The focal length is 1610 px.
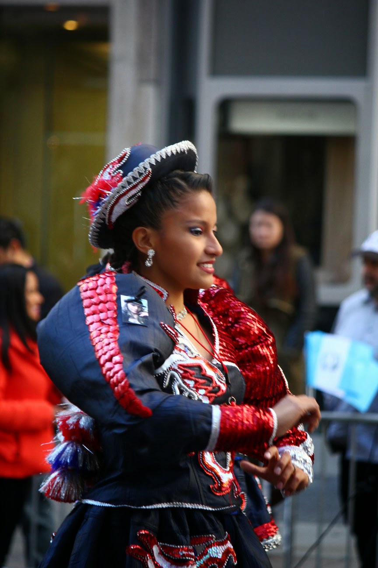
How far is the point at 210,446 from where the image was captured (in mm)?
3781

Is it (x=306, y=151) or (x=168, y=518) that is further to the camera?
(x=306, y=151)

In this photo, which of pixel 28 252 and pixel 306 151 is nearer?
pixel 306 151

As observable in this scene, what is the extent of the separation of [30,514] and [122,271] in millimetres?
4713

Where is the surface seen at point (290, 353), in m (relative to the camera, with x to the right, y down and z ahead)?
(0.69, 0.47, 10.88)

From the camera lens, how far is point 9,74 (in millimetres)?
18437

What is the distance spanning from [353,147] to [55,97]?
15.0 ft

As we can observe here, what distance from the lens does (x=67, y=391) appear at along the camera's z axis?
12.9 ft

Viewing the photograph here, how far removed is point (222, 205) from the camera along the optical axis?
1567cm

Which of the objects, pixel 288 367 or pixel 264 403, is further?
pixel 288 367

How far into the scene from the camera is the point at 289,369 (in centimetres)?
1053

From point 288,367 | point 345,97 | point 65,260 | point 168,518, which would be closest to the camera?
point 168,518

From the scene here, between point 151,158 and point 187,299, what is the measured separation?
654 mm

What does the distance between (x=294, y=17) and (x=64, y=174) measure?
454 centimetres

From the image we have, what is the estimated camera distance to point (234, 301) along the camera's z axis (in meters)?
5.02

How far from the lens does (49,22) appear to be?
17.2m

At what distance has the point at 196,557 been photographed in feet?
13.6

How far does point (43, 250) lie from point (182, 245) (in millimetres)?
14298

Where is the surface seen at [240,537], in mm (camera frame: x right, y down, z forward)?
(139, 686, 4379)

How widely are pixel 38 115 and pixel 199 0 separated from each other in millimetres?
3979

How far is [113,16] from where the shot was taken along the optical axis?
1521cm

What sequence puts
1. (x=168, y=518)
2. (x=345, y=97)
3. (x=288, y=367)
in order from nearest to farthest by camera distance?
(x=168, y=518), (x=288, y=367), (x=345, y=97)

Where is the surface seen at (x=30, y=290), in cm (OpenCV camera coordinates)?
(-87, 4, 884)
